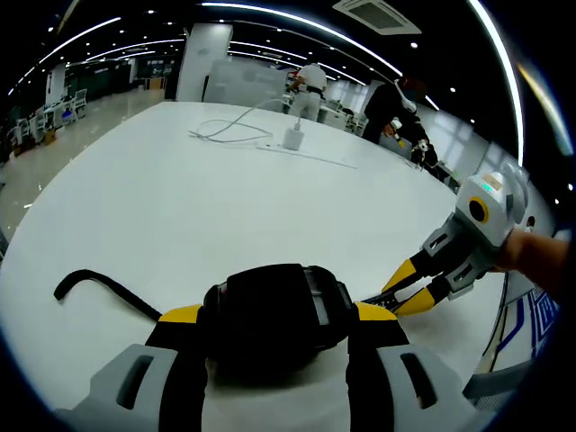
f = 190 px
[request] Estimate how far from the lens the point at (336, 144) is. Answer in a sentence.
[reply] It's about 66.8 cm away.
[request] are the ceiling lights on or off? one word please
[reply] on
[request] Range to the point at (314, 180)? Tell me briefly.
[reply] Roughly 36.3 cm.
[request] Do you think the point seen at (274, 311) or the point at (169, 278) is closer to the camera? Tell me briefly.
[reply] The point seen at (274, 311), it seems.
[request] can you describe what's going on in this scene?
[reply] a gripper with yellow-tipped fingers is holding a dark object over a white table, while another similar gripper reaches in from the right, with someone's arm behind it. a white block with a cable sits further back on the table. people are standing in the background of a large room with a dark ceiling and bright strip lights.
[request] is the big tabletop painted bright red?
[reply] no, the tabletop is white.
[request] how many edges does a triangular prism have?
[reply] a triangular prism has nine edges.
